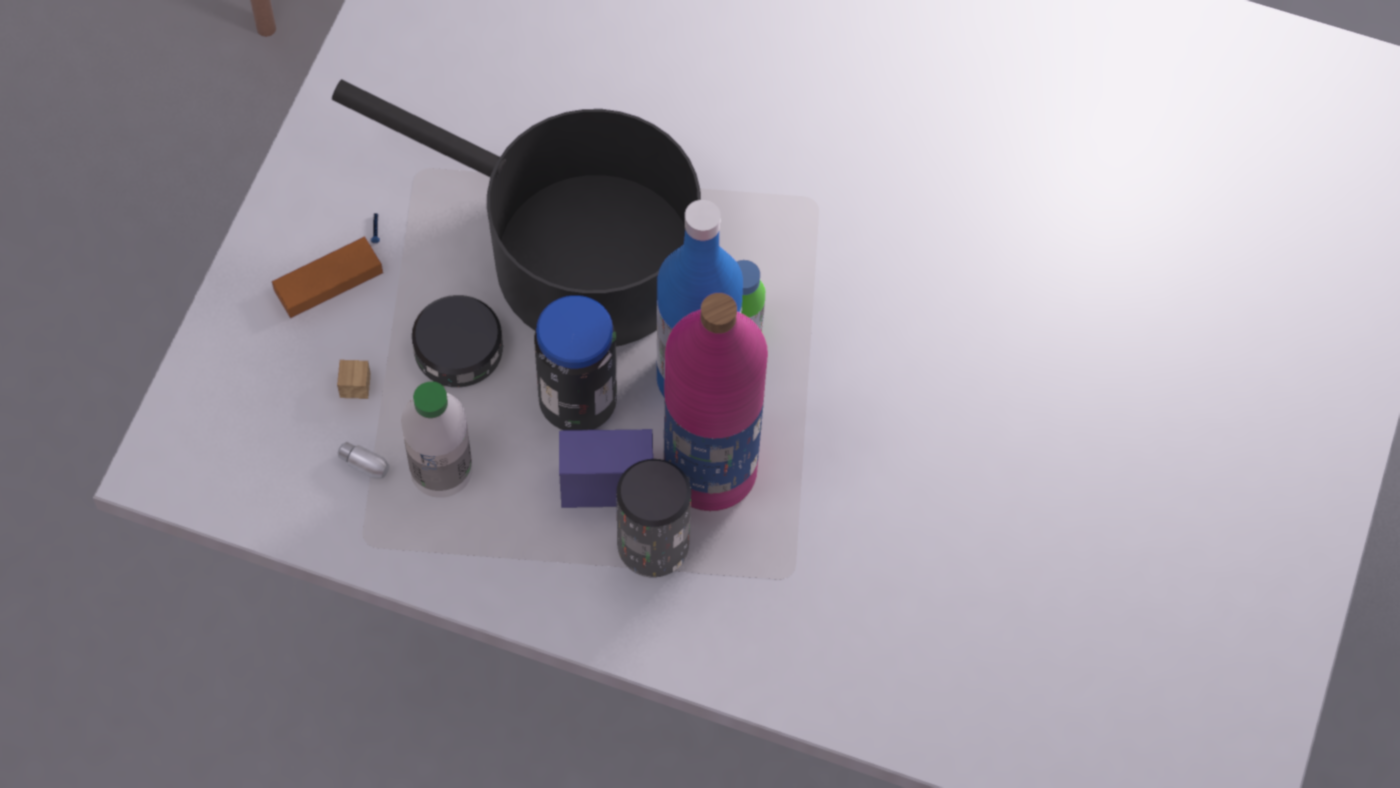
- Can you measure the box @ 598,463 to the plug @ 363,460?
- 0.23 m
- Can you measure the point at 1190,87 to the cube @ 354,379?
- 0.89 m
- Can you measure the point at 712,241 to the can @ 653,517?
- 0.25 m
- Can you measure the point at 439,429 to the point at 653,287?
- 0.25 m
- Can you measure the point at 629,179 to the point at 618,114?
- 0.11 m
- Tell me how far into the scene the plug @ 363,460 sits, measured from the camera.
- 2.49 m
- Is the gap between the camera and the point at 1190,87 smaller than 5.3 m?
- yes
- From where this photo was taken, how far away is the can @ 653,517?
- 2.36 m
